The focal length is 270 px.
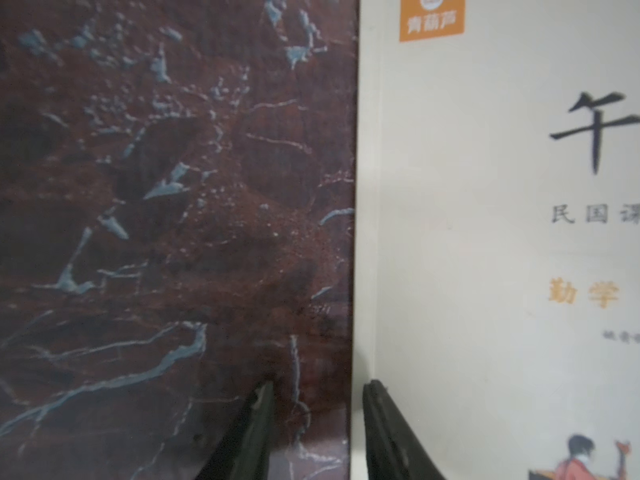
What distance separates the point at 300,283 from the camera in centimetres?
9.8

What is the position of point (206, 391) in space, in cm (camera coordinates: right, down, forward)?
(-4.0, 5.0, 9.5)

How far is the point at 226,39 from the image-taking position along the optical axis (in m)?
0.09

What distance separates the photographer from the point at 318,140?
3.78 inches

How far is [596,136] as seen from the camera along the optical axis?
0.10 m

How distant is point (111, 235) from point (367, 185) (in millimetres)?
89

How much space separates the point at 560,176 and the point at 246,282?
0.12 m

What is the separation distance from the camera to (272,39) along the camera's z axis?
0.09m

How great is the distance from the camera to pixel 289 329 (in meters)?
0.10

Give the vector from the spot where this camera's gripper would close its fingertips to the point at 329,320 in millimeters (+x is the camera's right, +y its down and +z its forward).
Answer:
(4, -22, 4)

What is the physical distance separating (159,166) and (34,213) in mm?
41

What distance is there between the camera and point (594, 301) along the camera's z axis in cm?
9.8

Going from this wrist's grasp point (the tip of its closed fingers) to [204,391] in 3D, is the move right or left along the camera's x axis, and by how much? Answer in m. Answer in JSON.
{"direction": "left", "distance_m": 0.040}

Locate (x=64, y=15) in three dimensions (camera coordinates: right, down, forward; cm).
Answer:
(-8.1, -6.6, 8.3)

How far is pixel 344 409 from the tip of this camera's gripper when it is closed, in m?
0.02

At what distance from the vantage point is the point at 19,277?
85mm

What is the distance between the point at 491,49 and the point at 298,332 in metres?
0.12

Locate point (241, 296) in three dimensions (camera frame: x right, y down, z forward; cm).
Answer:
(-2.8, 1.9, 9.5)

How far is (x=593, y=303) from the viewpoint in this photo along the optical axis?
98 mm

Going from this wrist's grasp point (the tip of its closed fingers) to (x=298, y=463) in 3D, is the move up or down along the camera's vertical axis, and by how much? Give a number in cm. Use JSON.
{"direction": "down", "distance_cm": 2.8}

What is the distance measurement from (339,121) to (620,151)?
0.10 metres

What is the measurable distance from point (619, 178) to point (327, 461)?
14.4 cm
